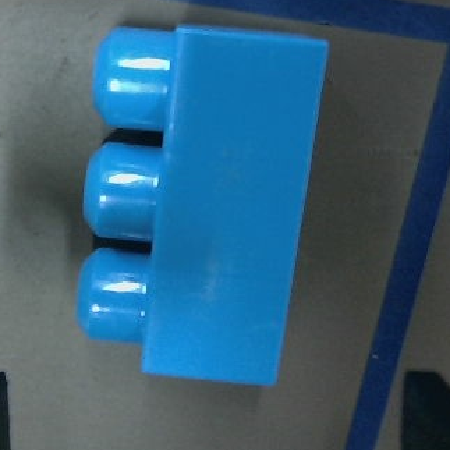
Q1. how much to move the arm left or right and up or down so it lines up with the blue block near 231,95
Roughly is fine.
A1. Roughly 1 centimeter to the right and 7 centimeters up.

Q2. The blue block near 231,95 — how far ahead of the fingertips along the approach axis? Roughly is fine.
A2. The blue block near 231,95 is 1 centimeter ahead.

